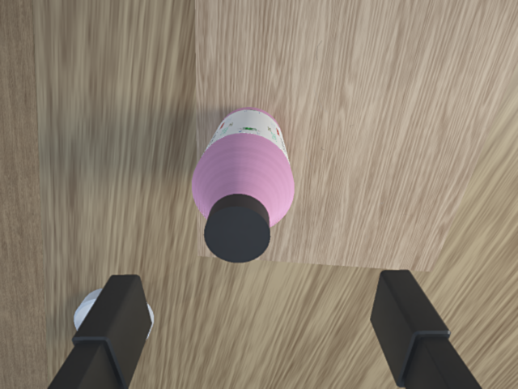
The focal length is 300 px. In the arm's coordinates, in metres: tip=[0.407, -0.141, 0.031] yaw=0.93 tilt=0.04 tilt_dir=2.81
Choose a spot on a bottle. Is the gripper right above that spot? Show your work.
Bottle: at (244, 177)
Where the gripper would land: (260, 228)
Error right in the image ≈ -0.008 m
Error up in the image ≈ 0.014 m
Image right, in the arm's axes = (cos(yaw), sin(yaw)) = (cos(0.93), sin(0.93)) = (0.598, 0.802)
Image up, in the arm's axes = (-sin(yaw), cos(yaw)) = (-0.802, 0.598)
Move = error right · image right + error up · image up = -0.008 · (0.598, 0.802) + 0.014 · (-0.802, 0.598) = (-0.016, 0.002) m
New position = tip + move = (0.407, -0.141) + (-0.016, 0.002) = (0.391, -0.139) m
Length of the move = √((-0.016)² + 0.002²) = 0.016 m
Lined up (within 0.02 m)? 0.016 < 0.02, so yes
